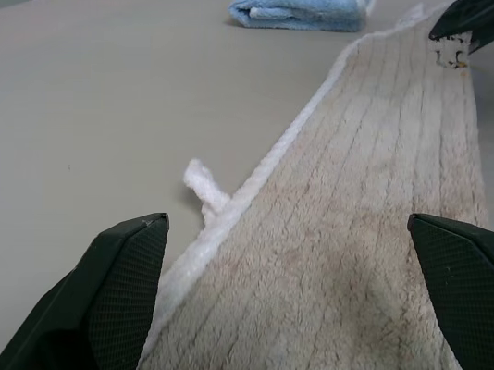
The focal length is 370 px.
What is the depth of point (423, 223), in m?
0.098
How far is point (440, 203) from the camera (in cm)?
17.0
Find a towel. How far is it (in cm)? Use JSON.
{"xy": [286, 0], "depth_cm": 42.7}
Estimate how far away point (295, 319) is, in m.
0.126
